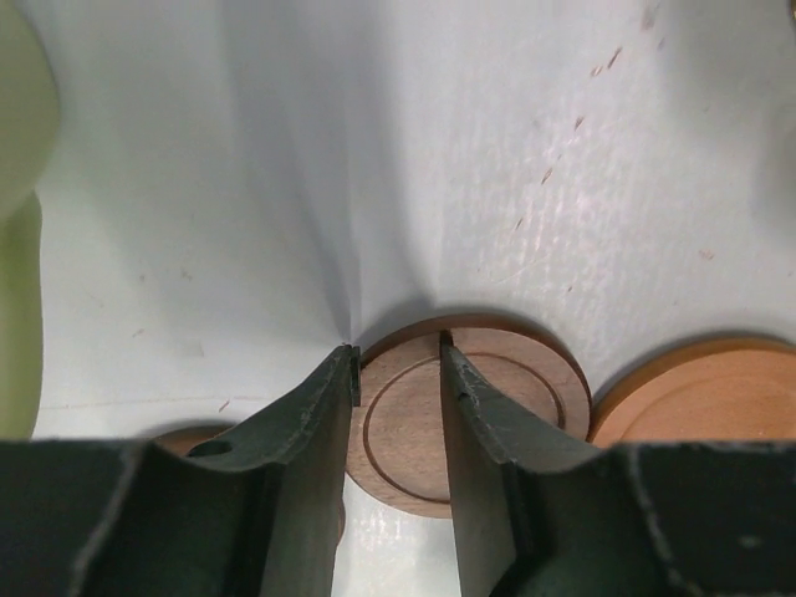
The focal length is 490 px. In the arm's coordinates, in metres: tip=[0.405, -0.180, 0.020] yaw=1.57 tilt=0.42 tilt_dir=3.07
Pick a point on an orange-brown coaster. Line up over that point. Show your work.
Orange-brown coaster: pixel (396, 448)
Where the gripper would land: (395, 349)
Error right in the image ≈ -0.001 m
Error up in the image ≈ -0.041 m
Image right, in the arm's axes = (cos(yaw), sin(yaw)) = (cos(1.57), sin(1.57)) = (0.001, 1.000)
Image up, in the arm's axes = (-sin(yaw), cos(yaw)) = (-1.000, 0.001)
Move = error right × image right + error up × image up = -0.001 × (0.001, 1.000) + (-0.041) × (-1.000, 0.001) = (0.041, -0.001) m
New position = tip + move = (0.405, -0.180) + (0.041, -0.001) = (0.446, -0.181) m
Length of the move = √(0.041² + (-0.001)²) = 0.041 m
Lined up already (within 0.02 m)? 0.041 ≥ 0.02, so no
